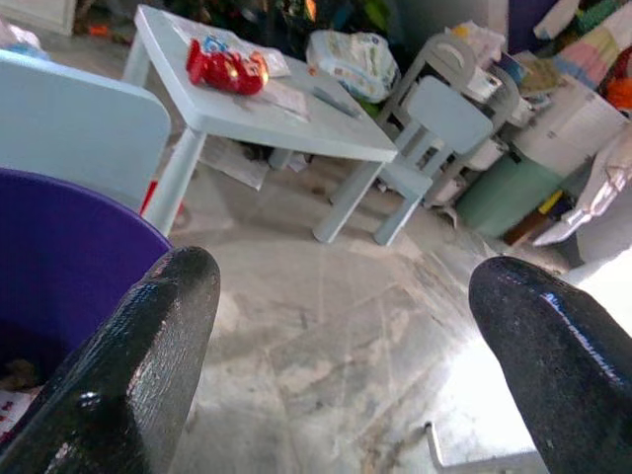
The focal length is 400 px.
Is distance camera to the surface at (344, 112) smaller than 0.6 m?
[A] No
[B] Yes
A
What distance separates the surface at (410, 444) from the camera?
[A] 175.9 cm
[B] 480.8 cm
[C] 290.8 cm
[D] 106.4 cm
D
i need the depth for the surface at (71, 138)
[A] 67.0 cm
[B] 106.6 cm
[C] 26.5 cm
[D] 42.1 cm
D
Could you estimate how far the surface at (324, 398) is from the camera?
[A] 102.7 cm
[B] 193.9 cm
A
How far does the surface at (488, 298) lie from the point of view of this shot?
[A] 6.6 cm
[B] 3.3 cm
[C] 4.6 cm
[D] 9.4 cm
D
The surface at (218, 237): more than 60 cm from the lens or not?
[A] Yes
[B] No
A
